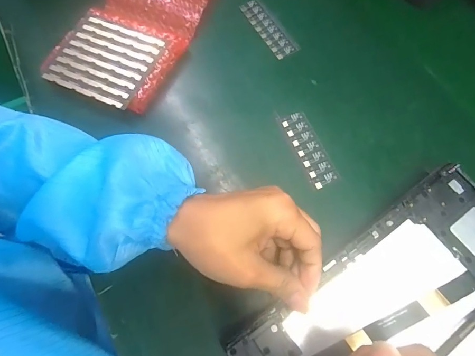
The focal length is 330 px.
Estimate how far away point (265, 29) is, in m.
0.390
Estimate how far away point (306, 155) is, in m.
0.322
